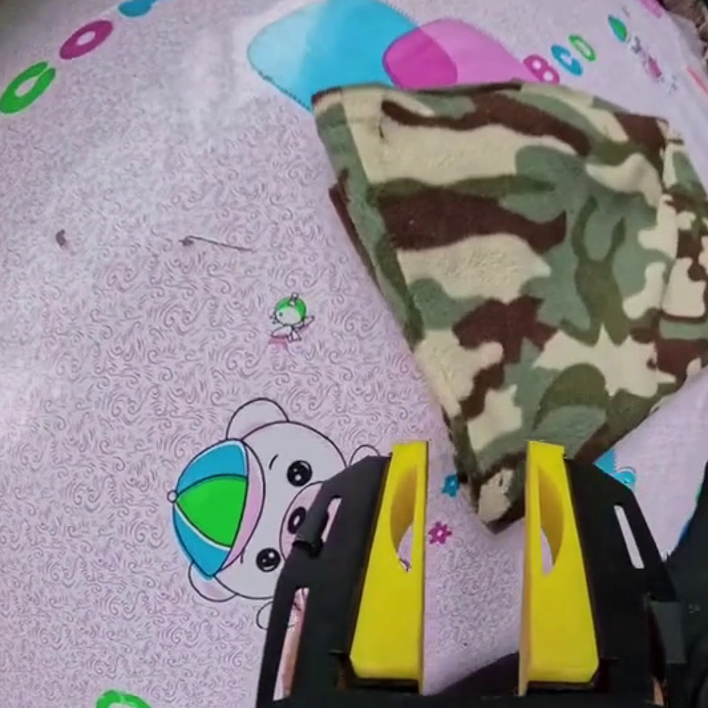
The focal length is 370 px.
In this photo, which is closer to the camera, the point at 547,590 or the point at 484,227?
the point at 547,590

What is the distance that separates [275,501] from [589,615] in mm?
182

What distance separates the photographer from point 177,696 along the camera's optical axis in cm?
17.2

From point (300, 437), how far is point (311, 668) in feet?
0.522

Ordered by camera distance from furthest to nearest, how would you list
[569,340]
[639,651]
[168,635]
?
[569,340] → [168,635] → [639,651]

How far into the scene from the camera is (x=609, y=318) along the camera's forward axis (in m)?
0.241

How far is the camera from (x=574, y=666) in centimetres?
4.1

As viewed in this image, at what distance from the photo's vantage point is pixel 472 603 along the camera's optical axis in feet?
0.738

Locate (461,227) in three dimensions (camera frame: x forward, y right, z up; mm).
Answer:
(211, 58, 76)

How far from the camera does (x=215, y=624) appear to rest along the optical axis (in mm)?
186

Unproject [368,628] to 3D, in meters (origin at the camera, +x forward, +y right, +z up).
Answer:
(0.060, 0.000, -0.052)

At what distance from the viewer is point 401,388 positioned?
0.228m

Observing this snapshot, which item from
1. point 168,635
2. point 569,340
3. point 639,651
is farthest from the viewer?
point 569,340

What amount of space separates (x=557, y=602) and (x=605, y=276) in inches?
10.47

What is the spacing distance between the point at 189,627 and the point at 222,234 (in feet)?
0.747

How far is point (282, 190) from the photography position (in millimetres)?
222

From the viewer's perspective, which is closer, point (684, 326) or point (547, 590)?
point (547, 590)

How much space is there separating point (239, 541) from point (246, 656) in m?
0.083

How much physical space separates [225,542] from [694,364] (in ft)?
1.400

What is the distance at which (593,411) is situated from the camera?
0.227 metres

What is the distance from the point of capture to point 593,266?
0.789ft

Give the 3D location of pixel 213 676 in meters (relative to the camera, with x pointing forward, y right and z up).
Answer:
(0.180, -0.110, -0.195)

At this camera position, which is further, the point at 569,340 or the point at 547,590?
the point at 569,340
